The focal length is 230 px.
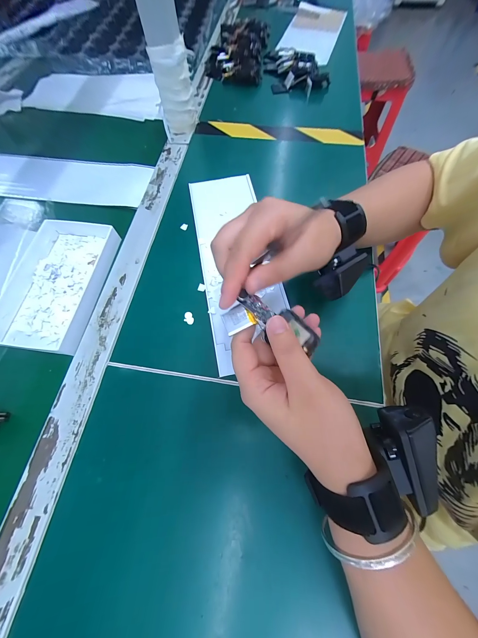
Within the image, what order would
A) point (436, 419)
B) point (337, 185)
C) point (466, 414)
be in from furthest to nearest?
point (337, 185) → point (436, 419) → point (466, 414)

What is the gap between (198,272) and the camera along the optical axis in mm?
300

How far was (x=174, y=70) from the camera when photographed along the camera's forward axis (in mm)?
329

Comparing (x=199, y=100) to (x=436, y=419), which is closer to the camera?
(x=436, y=419)

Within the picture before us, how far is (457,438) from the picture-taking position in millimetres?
203

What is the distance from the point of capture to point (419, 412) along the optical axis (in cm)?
16.5

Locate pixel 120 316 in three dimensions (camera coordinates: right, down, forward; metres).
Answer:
(-0.143, -0.003, 0.276)

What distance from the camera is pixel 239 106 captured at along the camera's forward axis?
1.637ft

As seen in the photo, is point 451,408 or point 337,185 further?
point 337,185

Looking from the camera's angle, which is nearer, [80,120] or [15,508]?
[15,508]

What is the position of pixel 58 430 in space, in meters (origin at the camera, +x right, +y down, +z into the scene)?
(-0.183, 0.113, 0.231)

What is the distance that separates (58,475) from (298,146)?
55.0 centimetres

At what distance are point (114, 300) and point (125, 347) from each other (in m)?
0.07

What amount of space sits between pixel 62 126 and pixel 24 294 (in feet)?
1.36

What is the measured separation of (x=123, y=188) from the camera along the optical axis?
41.9 centimetres

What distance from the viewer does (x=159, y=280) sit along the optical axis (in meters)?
0.29

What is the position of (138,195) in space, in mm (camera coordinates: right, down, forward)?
(-187, -229, 427)

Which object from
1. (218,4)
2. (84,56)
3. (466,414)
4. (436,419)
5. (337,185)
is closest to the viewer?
(466,414)

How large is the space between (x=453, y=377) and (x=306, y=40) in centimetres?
81.9

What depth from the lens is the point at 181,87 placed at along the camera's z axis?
349mm

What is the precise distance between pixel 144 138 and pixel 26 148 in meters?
0.28

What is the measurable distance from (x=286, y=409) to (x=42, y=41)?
0.92 m

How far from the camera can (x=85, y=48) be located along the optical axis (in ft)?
1.68
